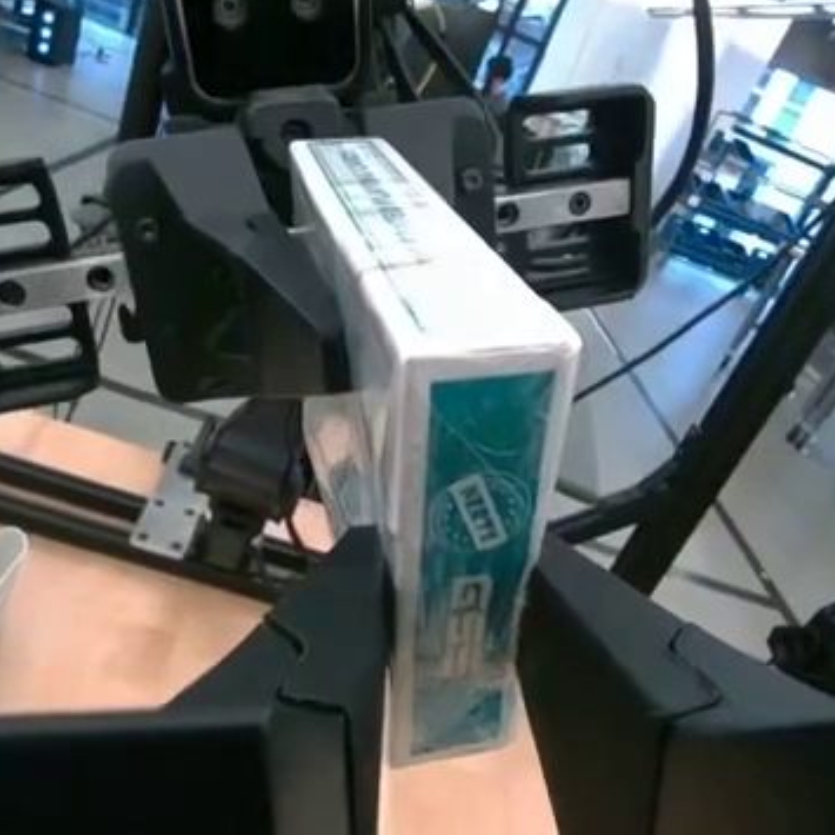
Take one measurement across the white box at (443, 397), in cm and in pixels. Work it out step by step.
True size ≈ 8.2 cm
Edges: (432, 191), (462, 753)
Size in pixels = √((462 - 432)² + (753 - 191)²) = 563 px
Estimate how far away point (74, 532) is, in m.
0.67
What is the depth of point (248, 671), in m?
0.07
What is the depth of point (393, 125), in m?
0.17
